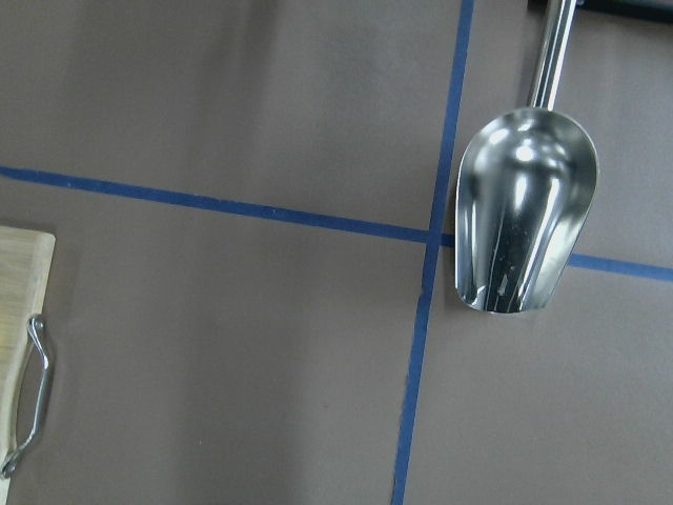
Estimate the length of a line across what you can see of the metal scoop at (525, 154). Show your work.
Real size ≈ 9.0 cm
Opposite edges: (468, 145), (596, 166)
Size in pixels = √((596 - 468)² + (166 - 145)²) = 130 px
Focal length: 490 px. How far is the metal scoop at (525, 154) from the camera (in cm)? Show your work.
Distance = focal length × real size / size in pixels = 490 × 9.0 / 130 = 33.9 cm
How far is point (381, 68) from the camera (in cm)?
38.9
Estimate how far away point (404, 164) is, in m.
0.384
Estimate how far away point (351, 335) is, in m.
0.374
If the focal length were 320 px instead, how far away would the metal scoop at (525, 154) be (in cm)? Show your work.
Distance = focal length × real size / size in pixels = 320 × 9.0 / 130 = 22.2 cm
